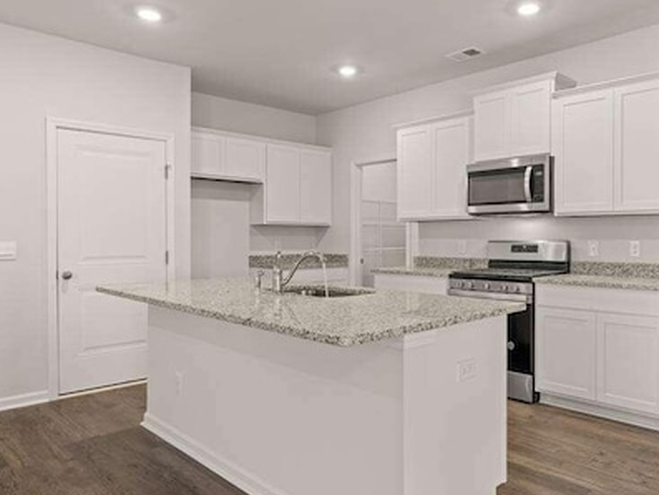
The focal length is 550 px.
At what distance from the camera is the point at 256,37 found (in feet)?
13.8

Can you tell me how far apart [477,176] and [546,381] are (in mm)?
1657

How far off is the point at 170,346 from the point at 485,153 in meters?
2.68

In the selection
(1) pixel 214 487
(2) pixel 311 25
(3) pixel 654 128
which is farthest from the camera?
(2) pixel 311 25

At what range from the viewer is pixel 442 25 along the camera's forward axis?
3789 mm

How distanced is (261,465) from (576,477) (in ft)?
4.97

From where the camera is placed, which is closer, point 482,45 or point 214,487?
point 214,487

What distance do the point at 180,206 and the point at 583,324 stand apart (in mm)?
3366

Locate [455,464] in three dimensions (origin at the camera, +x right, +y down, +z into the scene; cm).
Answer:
(49, 84, 210)

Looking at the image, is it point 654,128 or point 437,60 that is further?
point 437,60

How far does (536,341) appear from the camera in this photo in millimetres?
3714

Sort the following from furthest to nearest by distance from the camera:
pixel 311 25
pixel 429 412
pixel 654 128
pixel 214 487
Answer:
pixel 311 25, pixel 654 128, pixel 214 487, pixel 429 412

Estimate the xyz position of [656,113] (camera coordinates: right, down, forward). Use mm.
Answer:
(2064, -845, 3259)

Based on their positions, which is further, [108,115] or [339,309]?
[108,115]

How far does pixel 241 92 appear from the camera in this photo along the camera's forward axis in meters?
5.76

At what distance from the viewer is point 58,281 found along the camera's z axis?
14.2 ft

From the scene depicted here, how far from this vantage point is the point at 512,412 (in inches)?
142

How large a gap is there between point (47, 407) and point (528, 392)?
3.36 metres

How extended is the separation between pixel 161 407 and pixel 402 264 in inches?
160

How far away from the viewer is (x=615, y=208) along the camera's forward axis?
11.5 feet

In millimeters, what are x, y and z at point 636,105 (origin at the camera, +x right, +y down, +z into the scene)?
(1989, -921, 3360)

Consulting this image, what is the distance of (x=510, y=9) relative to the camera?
344 cm

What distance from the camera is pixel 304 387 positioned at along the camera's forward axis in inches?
90.9
